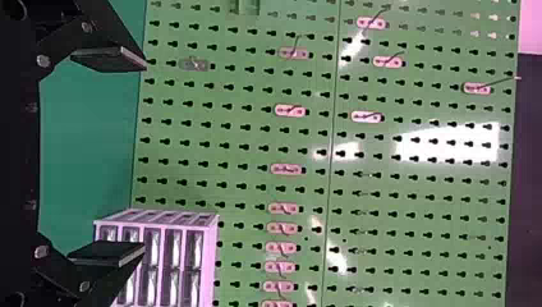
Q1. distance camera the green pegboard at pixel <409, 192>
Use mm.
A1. roughly 709 mm

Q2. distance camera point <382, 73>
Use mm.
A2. roughly 712 mm

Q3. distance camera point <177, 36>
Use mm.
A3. roughly 689 mm

